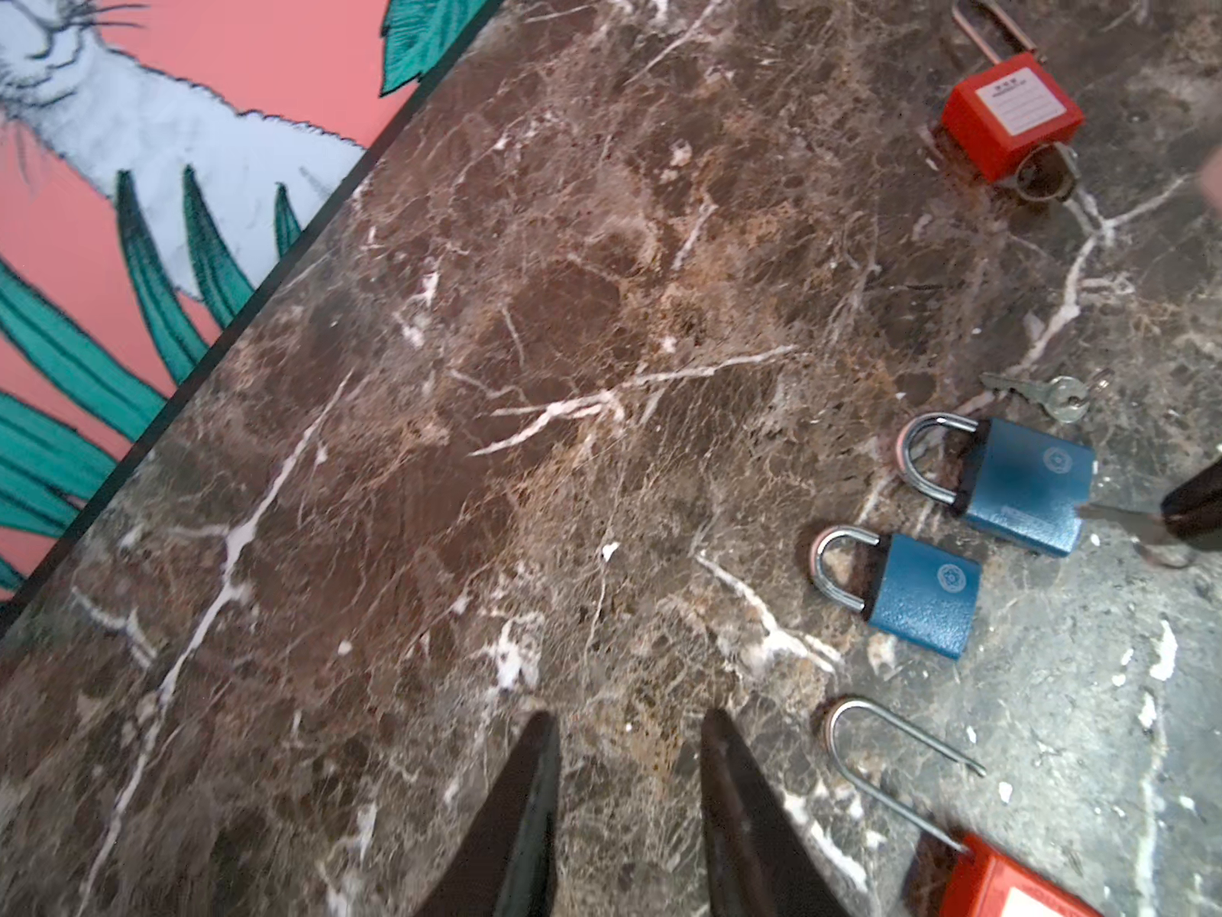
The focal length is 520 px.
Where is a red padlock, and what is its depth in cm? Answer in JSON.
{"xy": [1014, 119], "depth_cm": 24.3}
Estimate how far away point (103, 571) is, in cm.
28.1
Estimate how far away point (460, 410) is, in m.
0.273
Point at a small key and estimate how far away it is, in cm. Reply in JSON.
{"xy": [1060, 396], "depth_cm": 22.6}
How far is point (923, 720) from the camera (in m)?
0.206
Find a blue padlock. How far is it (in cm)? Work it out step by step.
Position in the image: (917, 606)
Endpoints: (876, 627), (911, 539)
Apparent size = √((911 − 876)² + (627 − 539)²) = 95 px
Real size ≈ 3.6 cm
Depth = focal length × real size ÷ apparent size = 520 × 3.6 ÷ 95 = 19.7 cm
